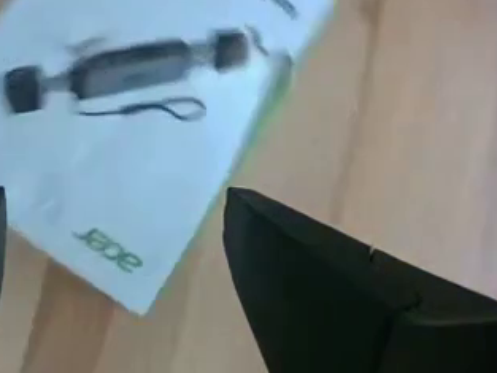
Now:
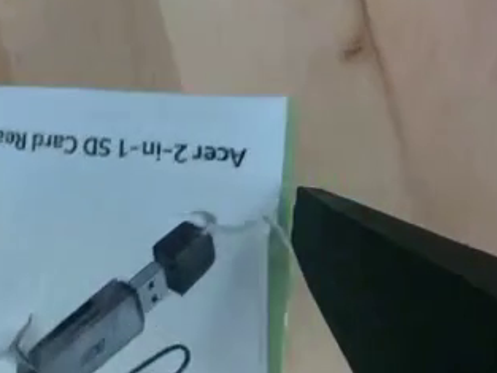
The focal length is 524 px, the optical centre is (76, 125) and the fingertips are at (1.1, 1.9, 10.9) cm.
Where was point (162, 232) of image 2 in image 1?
[223, 26]
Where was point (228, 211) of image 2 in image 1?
[270, 40]
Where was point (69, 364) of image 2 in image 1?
[114, 76]
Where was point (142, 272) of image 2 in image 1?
[199, 45]
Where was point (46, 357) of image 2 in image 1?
[99, 66]
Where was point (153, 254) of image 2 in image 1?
[214, 39]
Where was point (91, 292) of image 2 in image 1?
[154, 34]
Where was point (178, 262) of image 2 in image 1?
[226, 52]
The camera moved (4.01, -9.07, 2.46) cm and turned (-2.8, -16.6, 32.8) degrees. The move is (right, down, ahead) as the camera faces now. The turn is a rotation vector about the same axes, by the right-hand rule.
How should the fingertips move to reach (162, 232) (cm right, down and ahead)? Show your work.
Match in image 1: (223, 26)
Lens distortion: small
With the camera's turn undone = (223, 26) rotated by (2.8, 16.6, -32.8) degrees = (300, -131)
Parallax in y = -131 − 232 = -363 px
Pixels from centre = -131 − 125 = -256 px
Depth = (focal length × move down − pixels from centre × move ahead) / parallax = (524 × (-9.07) − (-256) × 2.46) / (-363) = (-4752.68 − (-629.76)) / (-363) = -4122.92 / (-363) = 11.4 cm
Right of the camera = (x − centre x) × depth / focal length = (162 − 76) × 11.4 / 524 = 1.9 cm
Down from the camera = (y − centre y) × depth / focal length = (232 − 125) × 11.4 / 524 = 2.3 cm
From the fingertips = (right, down, depth) − fingertips = (1.9, 2.3, 11.4) − (1.1, 1.9, 10.9) = (0.8, 0.4, 0.5) cm
Between the fingers? yes
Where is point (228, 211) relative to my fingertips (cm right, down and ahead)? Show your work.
Match in image 1: (270, 40)
Lens distortion: small
With the camera's turn undone = (270, 40) rotated by (2.8, 16.6, -32.8) degrees = (360, -154)
Parallax in y = -154 − 211 = -365 px
Pixels from centre = -154 − 125 = -279 px
Depth = (focal length × move down − pixels from centre × move ahead) / parallax = (524 × (-9.07) − (-279) × 2.46) / (-365) = (-4752.68 − (-686.34)) / (-365) = -4066.34 / (-365) = 11.1 cm
Right of the camera = (x − centre x) × depth / focal length = (228 − 76) × 11.1 / 524 = 3.2 cm
Down from the camera = (y − centre y) × depth / focal length = (211 − 125) × 11.1 / 524 = 1.8 cm
From the fingertips = (right, down, depth) − fingertips = (3.2, 1.8, 11.1) − (1.1, 1.9, 10.9) = (2.1, -0.1, 0.2) cm
Between the fingers? maybe
